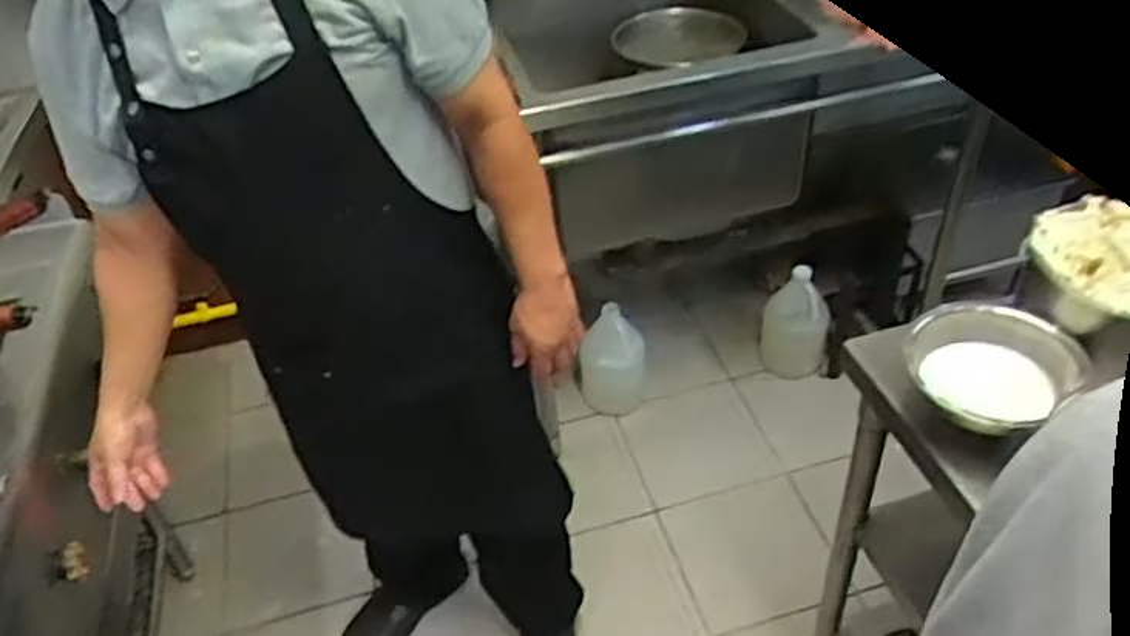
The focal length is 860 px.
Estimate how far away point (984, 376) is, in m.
0.892
